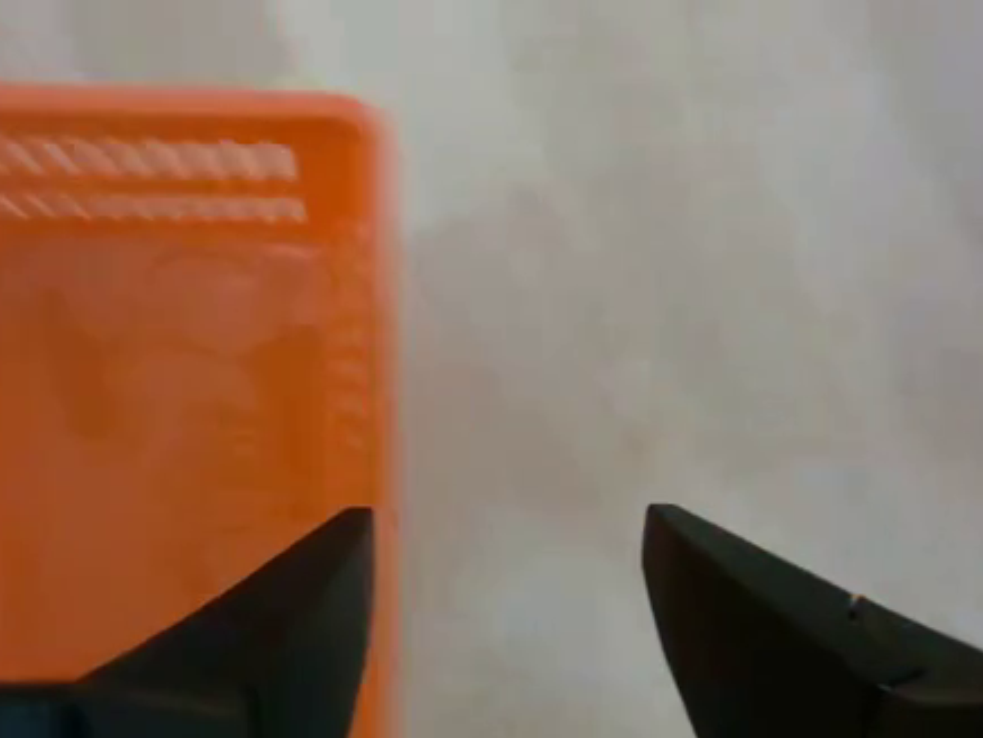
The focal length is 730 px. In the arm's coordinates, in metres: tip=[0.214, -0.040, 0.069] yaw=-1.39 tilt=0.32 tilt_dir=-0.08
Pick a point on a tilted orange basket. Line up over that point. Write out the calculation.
Tilted orange basket: pixel (52, 381)
Spot straight below the gripper: (452, 467)
Offset right in the picture ≈ -0.098 m
Offset up in the picture ≈ 0.022 m
Picture right, in the arm's axes = (cos(yaw), sin(yaw)) = (cos(-1.39), sin(-1.39)) = (0.180, -0.984)
Picture up, in the arm's axes = (-sin(yaw), cos(yaw)) = (0.984, 0.180)
Move = offset right · picture right + offset up · picture up = -0.098 · (0.180, -0.984) + 0.022 · (0.984, 0.180) = (0.004, 0.100) m
Target = tip + move = (0.214, -0.040) + (0.004, 0.100) = (0.218, 0.060) m
Length of the move = √(0.004² + 0.100²) = 0.100 m
Lined up before the move (within 0.02 m)? 0.100 ≥ 0.02, so no
